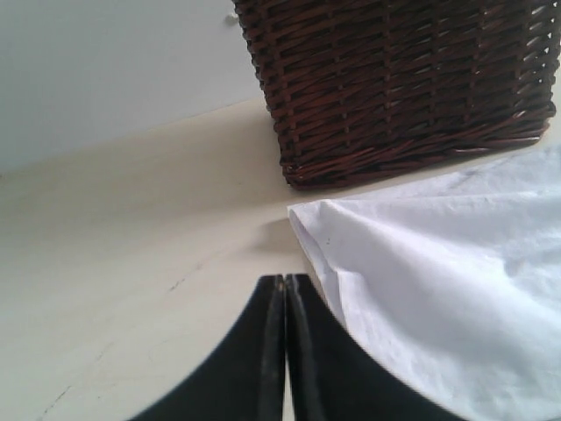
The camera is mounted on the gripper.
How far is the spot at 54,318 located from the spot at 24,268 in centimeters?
10 cm
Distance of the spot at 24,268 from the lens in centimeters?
44 cm
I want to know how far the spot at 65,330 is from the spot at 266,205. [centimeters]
21 cm
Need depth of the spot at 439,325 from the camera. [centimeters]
29 cm
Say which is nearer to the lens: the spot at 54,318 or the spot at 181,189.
The spot at 54,318
